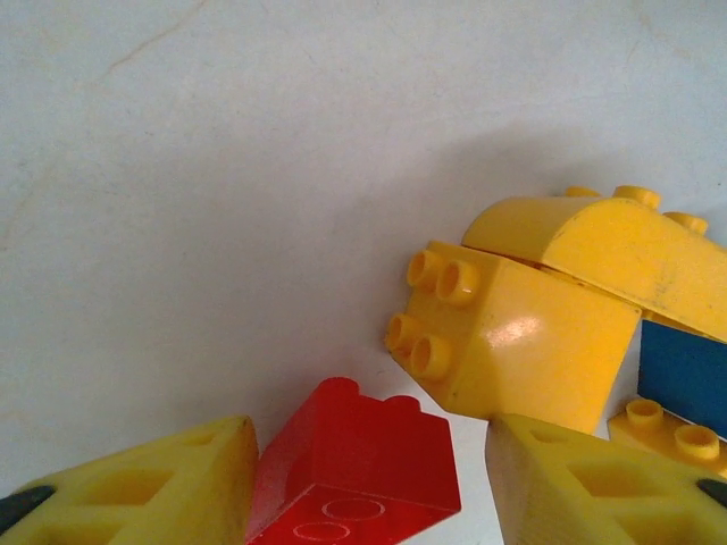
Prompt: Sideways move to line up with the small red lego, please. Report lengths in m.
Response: 0.003 m left

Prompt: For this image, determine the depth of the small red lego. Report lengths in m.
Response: 0.081 m

